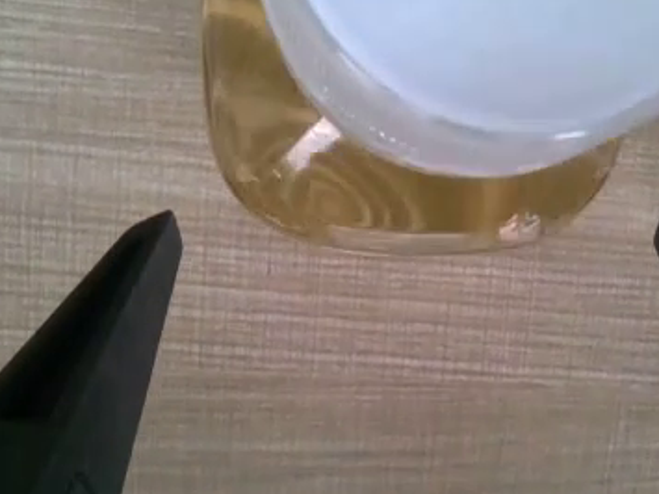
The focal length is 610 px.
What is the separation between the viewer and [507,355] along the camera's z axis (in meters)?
0.232

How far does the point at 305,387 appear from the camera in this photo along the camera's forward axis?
22.9 cm

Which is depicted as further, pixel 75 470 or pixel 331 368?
pixel 331 368

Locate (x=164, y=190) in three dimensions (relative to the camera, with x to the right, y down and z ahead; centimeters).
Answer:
(-5.9, -2.0, 22.4)

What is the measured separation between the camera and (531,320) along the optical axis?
9.13 inches

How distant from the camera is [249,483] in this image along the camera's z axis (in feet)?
0.754

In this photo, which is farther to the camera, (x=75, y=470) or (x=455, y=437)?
(x=455, y=437)

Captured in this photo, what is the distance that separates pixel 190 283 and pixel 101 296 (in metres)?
0.128

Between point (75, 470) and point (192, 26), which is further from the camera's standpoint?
point (192, 26)

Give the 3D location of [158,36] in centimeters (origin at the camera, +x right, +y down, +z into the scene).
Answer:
(-6.0, -7.5, 22.1)

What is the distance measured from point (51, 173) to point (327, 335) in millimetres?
115

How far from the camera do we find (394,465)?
232 mm

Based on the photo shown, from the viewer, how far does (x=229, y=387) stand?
8.97 inches

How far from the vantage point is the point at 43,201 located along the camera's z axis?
0.222 m

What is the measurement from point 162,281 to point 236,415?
12.3cm

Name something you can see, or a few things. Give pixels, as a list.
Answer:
- yellow bottle (407, 171)

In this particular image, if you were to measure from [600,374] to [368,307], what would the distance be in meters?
0.098

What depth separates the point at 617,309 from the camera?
233mm
